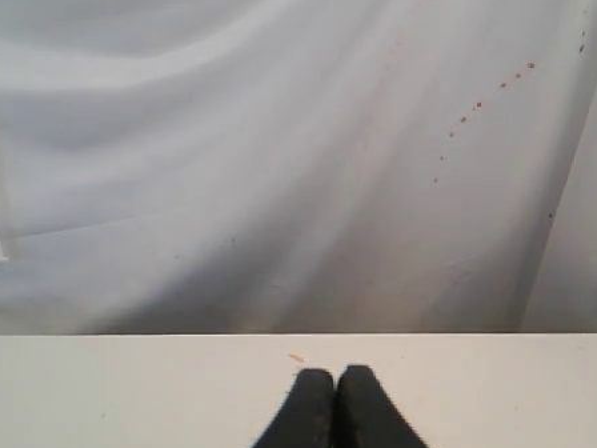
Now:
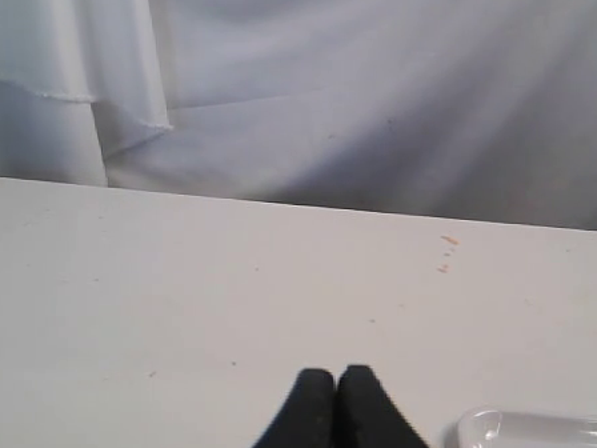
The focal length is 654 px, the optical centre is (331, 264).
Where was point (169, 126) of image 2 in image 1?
[4, 257]
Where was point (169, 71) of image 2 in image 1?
[2, 203]
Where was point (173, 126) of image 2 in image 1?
[8, 257]
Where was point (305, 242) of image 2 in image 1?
[151, 376]
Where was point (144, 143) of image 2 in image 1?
out of view
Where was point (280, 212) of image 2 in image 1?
[125, 345]
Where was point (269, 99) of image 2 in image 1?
[110, 225]
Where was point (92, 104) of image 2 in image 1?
out of view
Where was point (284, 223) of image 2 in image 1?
[129, 357]
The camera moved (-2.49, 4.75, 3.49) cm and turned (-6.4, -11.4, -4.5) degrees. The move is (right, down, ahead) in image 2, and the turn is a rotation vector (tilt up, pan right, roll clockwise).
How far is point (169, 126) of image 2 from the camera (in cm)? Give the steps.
Same point in image 1: (4, 257)
Lens distortion: small
With the camera's turn undone = (4, 257) rotated by (6.4, 11.4, 4.5) degrees = (156, 167)
Parallax in y = 167 - 126 = 41 px
Pixels from centre = 167 - 264 = -97 px
Depth = (focal length * move down - pixels from centre * move ahead) / parallax = (654 * 4.75 - (-97) * 3.49) / 41 = (3106.5 - (-338.53)) / 41 = 3445.03 / 41 = 84.0 cm
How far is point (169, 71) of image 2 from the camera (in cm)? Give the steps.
Same point in image 1: (2, 203)
Lens distortion: small
With the camera's turn undone = (2, 203) rotated by (6.4, 11.4, 4.5) degrees = (156, 116)
Parallax in y = 116 - 71 = 45 px
Pixels from centre = 116 - 264 = -148 px
Depth = (focal length * move down - pixels from centre * move ahead) / parallax = (654 * 4.75 - (-148) * 3.49) / 45 = (3106.5 - (-516.52)) / 45 = 3623.02 / 45 = 80.5 cm
